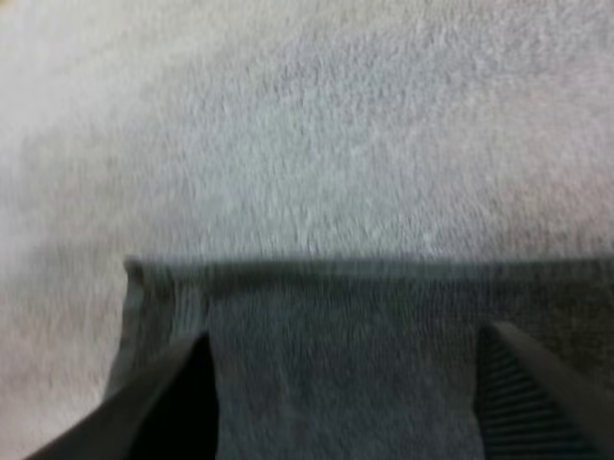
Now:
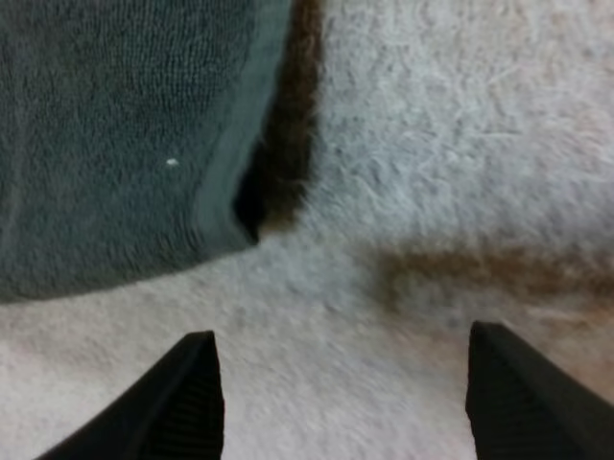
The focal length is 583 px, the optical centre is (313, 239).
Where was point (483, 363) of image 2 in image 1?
on the gripper
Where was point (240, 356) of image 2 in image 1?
out of view
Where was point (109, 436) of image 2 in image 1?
on the gripper
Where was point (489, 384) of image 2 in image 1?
on the gripper
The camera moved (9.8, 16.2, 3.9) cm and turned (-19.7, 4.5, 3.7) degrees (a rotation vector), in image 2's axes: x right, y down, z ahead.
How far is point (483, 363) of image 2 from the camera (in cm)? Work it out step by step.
Match in image 1: it moves with the camera, so can't triangulate
Estimated depth ≈ 11.8 cm
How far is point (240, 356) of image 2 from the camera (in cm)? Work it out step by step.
Match in image 1: out of view, so can't triangulate
Estimated depth ≈ 20.2 cm
